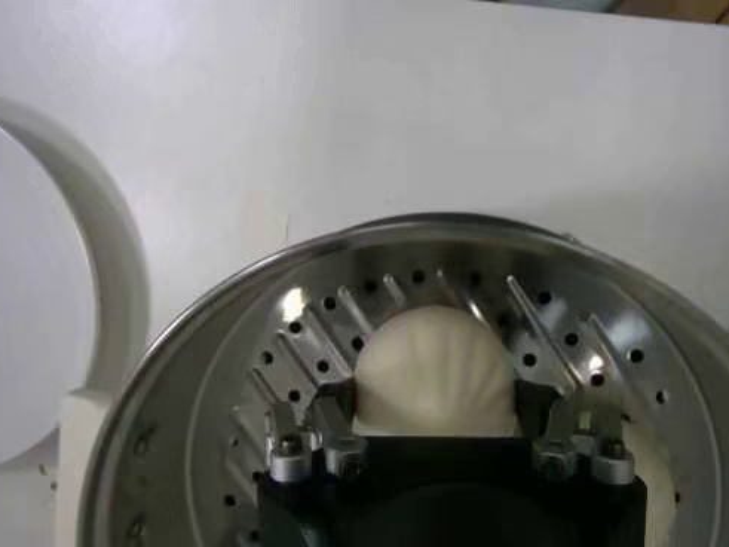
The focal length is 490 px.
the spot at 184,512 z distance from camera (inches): 10.3
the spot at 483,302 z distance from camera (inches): 9.3
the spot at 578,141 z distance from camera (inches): 14.1
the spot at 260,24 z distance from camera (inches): 15.2
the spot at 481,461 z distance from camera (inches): 6.1
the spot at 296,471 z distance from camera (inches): 5.7
